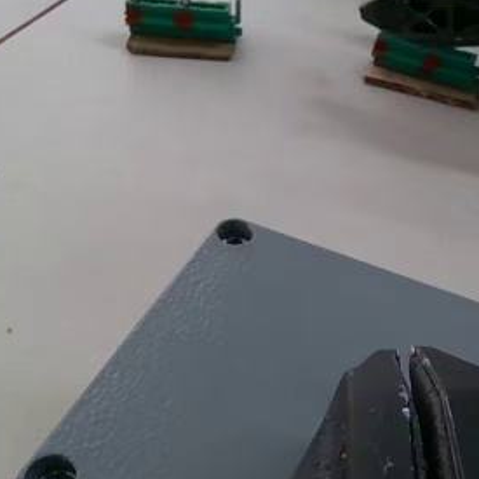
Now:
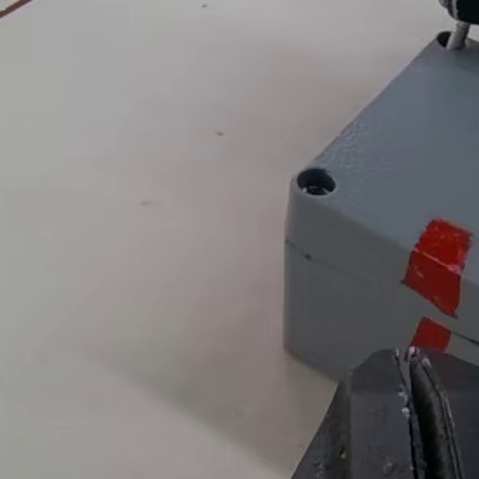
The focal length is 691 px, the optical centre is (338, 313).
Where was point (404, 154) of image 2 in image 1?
[171, 409]
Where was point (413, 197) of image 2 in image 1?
[180, 475]
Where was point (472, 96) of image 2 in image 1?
[259, 307]
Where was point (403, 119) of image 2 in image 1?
[171, 355]
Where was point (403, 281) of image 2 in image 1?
out of view
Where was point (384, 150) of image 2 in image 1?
[144, 408]
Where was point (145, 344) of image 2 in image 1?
out of view
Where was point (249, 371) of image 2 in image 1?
out of view
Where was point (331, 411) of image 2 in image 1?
on the gripper
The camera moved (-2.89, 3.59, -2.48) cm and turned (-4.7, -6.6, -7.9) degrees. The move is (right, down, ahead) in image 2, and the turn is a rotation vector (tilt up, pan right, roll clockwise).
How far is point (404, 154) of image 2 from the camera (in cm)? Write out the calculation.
Match in image 1: (171, 409)
Lens distortion: small
Without the rotation = (171, 409) rotated by (4.7, 6.6, 7.9) degrees = (247, 333)
Parallax in y = 333 − 154 = 179 px
Pixels from centre = 333 − 313 = 20 px
Depth = (focal length × move down − pixels from centre × move ahead) / parallax = (691 × 3.59 − 20 × (-2.48)) / 179 = (2480.69 − (-49.6)) / 179 = 2530.29 / 179 = 14.1 cm
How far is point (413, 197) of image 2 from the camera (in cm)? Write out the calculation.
Match in image 1: (180, 475)
Lens distortion: small
Without the rotation = (180, 475) rotated by (4.7, 6.6, 7.9) degrees = (247, 397)
Parallax in y = 397 − 197 = 200 px
Pixels from centre = 397 − 313 = 84 px
Depth = (focal length × move down − pixels from centre × move ahead) / parallax = (691 × 3.59 − 84 × (-2.48)) / 200 = (2480.69 − (-208.32)) / 200 = 2689.01 / 200 = 13.4 cm
